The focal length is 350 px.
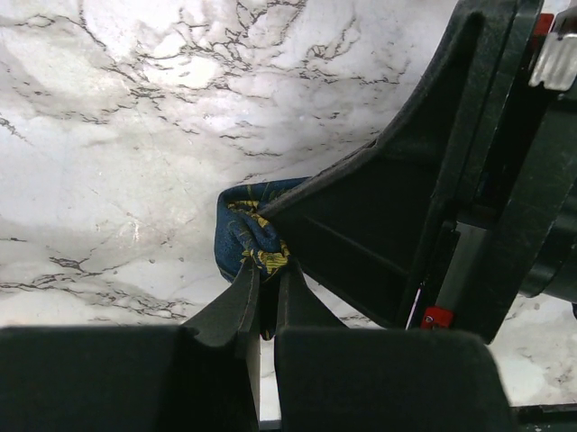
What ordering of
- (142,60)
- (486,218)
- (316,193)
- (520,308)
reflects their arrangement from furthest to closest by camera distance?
(520,308), (142,60), (316,193), (486,218)

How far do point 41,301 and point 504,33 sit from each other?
216 millimetres

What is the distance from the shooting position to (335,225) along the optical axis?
0.133 meters

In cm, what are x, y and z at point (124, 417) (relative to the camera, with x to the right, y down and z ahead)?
(-1.4, 1.7, 3.0)

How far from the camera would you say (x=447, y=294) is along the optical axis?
0.100 metres

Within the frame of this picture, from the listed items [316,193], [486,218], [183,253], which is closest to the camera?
[486,218]

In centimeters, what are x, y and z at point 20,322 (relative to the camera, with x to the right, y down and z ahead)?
(-13.8, 5.2, 17.8)

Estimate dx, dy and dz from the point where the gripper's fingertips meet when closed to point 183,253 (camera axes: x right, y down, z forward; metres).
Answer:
(-0.047, -0.002, 0.028)

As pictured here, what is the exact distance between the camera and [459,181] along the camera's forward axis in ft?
0.299

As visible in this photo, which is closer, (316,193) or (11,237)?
(316,193)

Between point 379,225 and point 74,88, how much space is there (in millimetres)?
143

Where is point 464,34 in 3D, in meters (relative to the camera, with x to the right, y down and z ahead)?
(0.040, -0.043, 0.081)

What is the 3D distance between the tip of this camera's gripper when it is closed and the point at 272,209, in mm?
24

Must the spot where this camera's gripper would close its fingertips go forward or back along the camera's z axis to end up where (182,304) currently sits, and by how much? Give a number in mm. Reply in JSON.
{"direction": "forward", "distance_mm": 35}

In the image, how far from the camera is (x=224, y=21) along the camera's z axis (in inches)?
6.01

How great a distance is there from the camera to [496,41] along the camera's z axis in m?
0.076

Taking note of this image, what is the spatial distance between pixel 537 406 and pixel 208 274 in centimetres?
22.5

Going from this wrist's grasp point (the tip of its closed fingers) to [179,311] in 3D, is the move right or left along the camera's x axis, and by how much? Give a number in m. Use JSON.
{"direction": "left", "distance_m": 0.052}

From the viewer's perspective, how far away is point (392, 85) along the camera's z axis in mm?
166

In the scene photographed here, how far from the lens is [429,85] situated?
0.294 feet

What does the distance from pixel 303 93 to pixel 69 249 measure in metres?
0.136

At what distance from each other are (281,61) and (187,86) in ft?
0.145

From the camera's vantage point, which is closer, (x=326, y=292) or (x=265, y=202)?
(x=265, y=202)

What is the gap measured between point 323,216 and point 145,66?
0.338 feet

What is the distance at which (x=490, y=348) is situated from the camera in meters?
0.209

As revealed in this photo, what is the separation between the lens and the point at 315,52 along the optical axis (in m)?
0.159

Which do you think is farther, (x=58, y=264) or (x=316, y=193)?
(x=58, y=264)
